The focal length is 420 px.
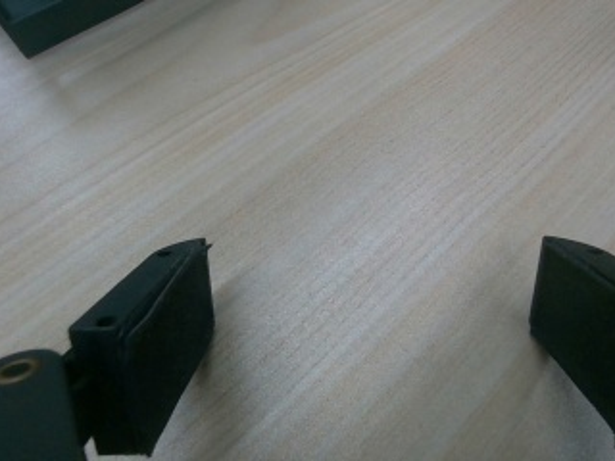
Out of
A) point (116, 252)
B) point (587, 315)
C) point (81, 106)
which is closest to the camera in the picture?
point (587, 315)

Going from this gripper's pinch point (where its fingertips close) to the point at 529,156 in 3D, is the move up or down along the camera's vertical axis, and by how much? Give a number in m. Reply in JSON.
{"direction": "up", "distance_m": 0.031}

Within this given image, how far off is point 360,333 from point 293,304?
0.019 meters

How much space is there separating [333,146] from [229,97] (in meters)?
0.042

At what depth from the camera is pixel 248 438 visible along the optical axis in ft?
0.304

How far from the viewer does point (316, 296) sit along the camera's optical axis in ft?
0.354

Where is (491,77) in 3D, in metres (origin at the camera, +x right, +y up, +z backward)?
(0.065, 0.054, -0.144)

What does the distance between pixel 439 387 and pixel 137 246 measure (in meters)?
0.087

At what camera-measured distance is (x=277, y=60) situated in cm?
15.3

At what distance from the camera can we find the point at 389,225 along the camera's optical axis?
0.383ft

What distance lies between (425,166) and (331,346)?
62 mm

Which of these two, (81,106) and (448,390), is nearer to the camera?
(448,390)

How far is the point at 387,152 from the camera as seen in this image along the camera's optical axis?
130 mm

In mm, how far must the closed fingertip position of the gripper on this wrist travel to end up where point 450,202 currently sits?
29

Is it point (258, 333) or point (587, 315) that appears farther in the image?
point (258, 333)

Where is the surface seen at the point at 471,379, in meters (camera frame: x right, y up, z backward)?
(0.039, -0.035, -0.095)

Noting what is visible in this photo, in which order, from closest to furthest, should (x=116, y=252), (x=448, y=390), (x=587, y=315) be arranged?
(x=587, y=315) → (x=448, y=390) → (x=116, y=252)

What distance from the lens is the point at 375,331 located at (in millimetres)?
102

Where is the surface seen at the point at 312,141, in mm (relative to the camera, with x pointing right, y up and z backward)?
(2, 28, -133)

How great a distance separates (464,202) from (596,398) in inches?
2.44

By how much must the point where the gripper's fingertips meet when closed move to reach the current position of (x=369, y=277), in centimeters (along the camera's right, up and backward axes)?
(-0.1, -0.5, 0.3)

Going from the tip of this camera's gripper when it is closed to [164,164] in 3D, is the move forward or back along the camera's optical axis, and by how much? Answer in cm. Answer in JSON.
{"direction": "forward", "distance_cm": 2.0}

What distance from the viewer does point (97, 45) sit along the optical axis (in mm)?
162

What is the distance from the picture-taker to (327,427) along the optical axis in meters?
0.093

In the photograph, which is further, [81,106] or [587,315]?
[81,106]

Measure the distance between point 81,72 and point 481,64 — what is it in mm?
144

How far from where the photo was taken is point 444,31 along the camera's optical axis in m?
0.156
